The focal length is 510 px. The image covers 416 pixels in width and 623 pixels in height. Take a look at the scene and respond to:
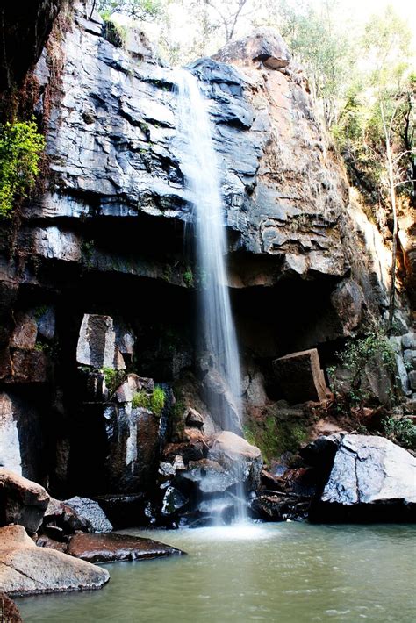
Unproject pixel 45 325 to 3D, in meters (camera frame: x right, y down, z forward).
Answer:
(-3.73, 0.33, 11.78)

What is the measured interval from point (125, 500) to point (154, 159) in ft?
25.6

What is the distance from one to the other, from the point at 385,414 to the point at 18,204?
35.2 ft

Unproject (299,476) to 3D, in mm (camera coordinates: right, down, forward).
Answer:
(2167, 3888, 12148)

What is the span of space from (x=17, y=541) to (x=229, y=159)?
35.8ft

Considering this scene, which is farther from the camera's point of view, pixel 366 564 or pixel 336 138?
pixel 336 138

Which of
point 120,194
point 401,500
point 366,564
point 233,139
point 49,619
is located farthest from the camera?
point 233,139

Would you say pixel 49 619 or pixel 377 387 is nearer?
pixel 49 619

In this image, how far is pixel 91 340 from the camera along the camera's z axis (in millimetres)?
11508

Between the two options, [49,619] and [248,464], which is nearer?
[49,619]

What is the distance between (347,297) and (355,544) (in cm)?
877

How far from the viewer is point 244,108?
50.1 ft

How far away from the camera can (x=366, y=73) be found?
2112 cm

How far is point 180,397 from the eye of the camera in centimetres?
1383

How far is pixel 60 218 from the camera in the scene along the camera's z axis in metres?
11.4

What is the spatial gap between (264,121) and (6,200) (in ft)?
28.9

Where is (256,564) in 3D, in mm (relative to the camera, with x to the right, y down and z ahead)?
(644, 3349, 6801)

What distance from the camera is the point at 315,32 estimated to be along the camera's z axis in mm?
22547

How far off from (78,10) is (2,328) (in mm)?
8328

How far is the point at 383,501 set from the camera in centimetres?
946

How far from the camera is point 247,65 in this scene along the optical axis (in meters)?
17.2

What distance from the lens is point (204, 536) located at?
896 cm

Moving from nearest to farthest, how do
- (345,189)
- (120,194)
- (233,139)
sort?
(120,194), (233,139), (345,189)
